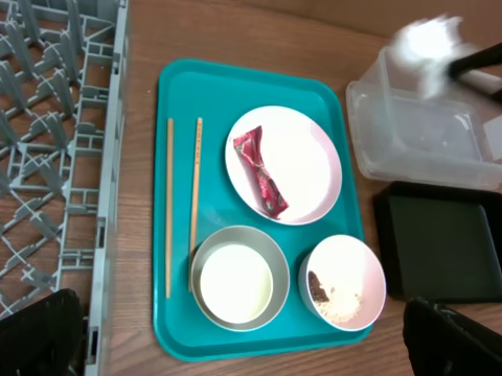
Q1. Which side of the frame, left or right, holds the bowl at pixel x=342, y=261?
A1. Right

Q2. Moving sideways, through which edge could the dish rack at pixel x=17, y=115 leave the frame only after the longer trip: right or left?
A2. Right

